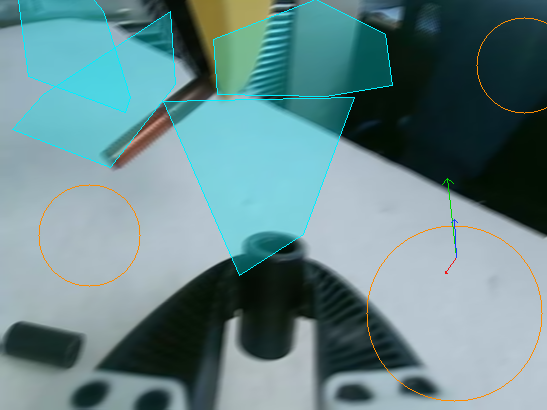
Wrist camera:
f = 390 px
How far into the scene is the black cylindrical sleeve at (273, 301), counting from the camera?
~121 mm
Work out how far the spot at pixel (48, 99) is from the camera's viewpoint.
~421 mm
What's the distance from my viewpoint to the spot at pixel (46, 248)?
~263 mm
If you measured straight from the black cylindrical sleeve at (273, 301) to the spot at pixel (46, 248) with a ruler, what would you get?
~206 mm
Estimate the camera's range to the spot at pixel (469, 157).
~641 mm
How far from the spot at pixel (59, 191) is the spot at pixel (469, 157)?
~596 mm
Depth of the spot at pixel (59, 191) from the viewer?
~307 mm
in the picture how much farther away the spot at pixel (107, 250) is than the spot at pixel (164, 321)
~173 mm
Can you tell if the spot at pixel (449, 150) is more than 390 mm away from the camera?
yes
